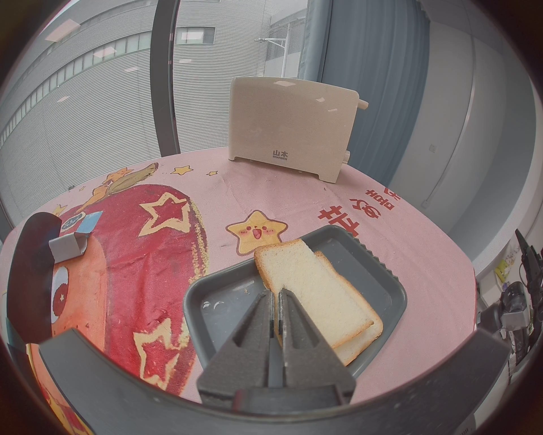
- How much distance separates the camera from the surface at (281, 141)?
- About 25.6 centimetres.
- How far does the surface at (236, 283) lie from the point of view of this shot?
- It's about 10.3 centimetres away.
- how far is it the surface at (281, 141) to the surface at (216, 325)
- Close to 27.6 centimetres.
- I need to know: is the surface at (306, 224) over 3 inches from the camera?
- Yes.
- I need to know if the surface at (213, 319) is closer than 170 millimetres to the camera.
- Yes.
